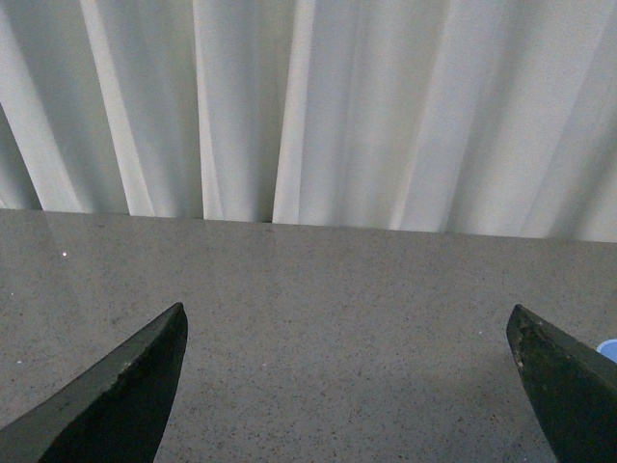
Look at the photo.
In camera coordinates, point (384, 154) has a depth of 24 inches.
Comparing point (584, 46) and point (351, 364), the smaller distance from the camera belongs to point (351, 364).
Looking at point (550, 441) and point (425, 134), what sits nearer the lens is point (550, 441).
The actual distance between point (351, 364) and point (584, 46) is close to 19 inches.
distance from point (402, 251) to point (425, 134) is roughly 7 inches
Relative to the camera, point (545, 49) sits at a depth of 19 inches.
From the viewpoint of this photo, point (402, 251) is 24 inches away.
